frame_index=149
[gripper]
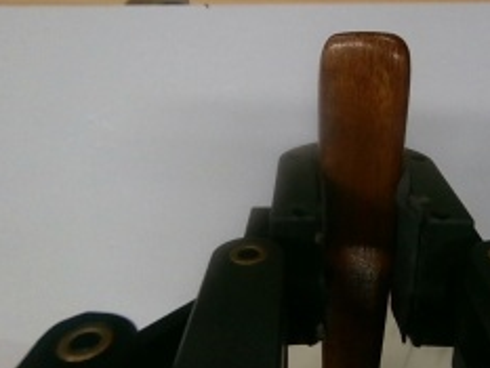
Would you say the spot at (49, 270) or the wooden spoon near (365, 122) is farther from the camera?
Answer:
the spot at (49, 270)
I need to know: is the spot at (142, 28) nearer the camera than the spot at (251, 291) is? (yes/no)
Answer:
no
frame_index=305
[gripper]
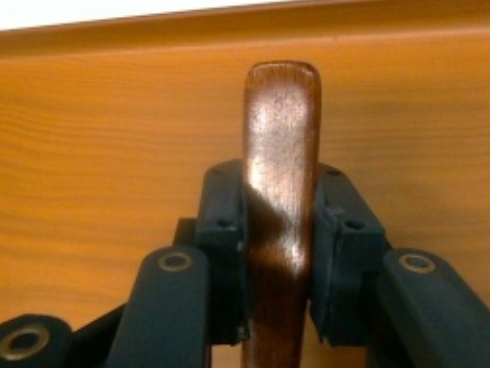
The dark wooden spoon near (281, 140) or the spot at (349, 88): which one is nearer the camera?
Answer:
the dark wooden spoon near (281, 140)
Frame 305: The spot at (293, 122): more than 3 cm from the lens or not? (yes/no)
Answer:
yes
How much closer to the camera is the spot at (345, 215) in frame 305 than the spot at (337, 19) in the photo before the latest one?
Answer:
17.5 cm
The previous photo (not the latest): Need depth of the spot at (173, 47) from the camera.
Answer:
27.5 cm
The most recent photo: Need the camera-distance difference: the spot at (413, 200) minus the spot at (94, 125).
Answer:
-4.5 cm
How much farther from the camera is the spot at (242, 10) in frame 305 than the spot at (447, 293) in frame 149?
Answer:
7.7 cm
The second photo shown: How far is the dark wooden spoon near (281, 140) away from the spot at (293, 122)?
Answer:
0.4 cm
